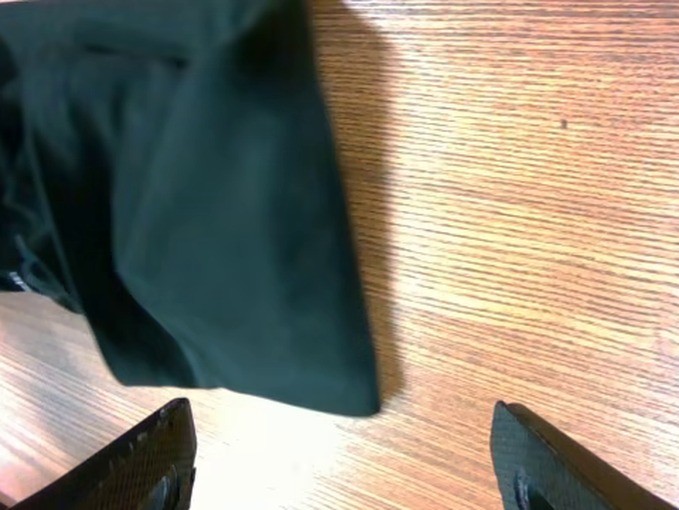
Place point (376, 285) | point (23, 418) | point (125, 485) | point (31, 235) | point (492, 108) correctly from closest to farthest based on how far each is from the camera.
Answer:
1. point (125, 485)
2. point (492, 108)
3. point (376, 285)
4. point (31, 235)
5. point (23, 418)

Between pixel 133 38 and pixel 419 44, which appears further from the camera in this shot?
pixel 133 38

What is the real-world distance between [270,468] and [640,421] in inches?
7.90

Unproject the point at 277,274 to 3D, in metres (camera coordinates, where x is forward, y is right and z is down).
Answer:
(0.206, -0.027, 0.009)

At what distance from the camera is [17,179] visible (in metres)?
0.271

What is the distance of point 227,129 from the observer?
19.1cm

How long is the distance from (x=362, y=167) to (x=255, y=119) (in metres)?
0.047

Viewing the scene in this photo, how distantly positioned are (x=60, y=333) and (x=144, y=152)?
0.185m

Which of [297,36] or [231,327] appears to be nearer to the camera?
[297,36]

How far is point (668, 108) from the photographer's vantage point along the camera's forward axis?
5.37 inches

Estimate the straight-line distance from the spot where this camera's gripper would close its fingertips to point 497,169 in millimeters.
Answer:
110

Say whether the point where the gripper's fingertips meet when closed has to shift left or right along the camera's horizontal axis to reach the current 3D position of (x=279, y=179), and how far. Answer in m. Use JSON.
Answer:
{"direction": "left", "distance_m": 0.028}

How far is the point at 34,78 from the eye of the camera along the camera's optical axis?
23.7 centimetres

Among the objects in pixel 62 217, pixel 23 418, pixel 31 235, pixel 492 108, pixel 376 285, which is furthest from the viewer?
pixel 23 418

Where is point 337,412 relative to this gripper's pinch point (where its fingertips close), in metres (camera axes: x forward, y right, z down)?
(0.137, -0.004, 0.045)

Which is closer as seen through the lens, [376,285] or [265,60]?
[265,60]

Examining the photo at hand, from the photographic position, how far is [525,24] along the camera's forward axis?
14.6cm

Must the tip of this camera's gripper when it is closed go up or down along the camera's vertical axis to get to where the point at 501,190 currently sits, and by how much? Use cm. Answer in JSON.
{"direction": "up", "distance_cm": 5.8}

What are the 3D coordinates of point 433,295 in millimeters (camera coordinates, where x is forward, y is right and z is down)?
(192, 40, 17)

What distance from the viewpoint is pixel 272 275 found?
20.7 cm

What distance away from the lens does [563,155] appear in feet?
0.503

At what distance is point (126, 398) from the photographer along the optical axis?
322 millimetres

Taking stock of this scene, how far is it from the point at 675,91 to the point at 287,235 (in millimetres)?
146

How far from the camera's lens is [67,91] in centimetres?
22.9

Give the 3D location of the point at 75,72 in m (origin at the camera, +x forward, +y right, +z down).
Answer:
(0.227, -0.129, -0.089)

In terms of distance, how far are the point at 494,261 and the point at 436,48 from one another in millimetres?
81
